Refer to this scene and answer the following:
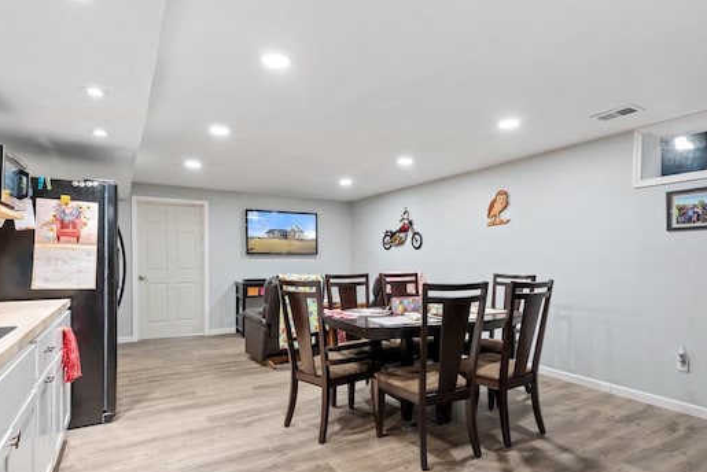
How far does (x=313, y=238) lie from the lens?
24.9 ft

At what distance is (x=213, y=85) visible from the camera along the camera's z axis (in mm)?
2796

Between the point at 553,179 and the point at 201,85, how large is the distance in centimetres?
333

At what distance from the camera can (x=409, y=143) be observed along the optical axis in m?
4.08

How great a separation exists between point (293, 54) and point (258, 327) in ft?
10.8

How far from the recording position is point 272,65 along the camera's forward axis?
8.16 ft

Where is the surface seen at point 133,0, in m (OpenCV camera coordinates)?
(-0.80, -0.85, 1.65)

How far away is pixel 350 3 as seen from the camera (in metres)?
1.90

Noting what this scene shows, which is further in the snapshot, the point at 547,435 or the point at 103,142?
the point at 103,142

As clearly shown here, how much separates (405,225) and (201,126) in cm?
353

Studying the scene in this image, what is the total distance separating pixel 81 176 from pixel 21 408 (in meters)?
3.79

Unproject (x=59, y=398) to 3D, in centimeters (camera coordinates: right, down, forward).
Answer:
(-165, 92, 245)

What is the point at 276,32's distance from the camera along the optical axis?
2.14 m

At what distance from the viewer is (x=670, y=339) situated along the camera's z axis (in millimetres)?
3186

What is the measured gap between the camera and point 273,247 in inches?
284

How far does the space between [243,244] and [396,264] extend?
97.8 inches

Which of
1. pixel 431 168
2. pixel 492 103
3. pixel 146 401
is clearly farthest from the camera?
pixel 431 168

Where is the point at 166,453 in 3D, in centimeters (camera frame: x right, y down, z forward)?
(-114, 134, 260)

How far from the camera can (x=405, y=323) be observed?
2680 mm

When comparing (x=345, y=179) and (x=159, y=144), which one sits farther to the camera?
(x=345, y=179)

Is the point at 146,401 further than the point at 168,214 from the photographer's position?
No

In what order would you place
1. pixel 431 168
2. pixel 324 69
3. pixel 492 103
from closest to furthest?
pixel 324 69 < pixel 492 103 < pixel 431 168

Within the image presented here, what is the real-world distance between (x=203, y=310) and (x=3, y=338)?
5.33 meters
